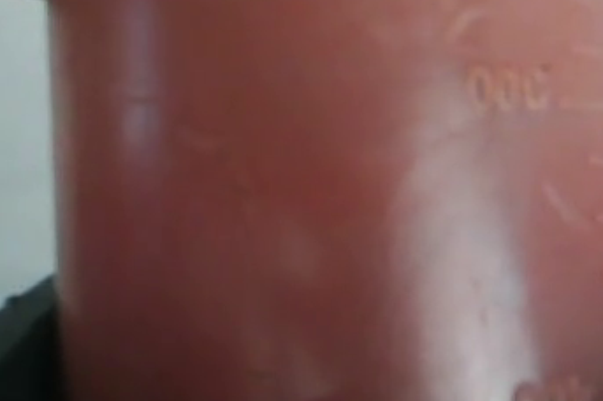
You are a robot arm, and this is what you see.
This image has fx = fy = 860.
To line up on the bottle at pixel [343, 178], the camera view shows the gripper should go up.
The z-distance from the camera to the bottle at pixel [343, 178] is 3 in.
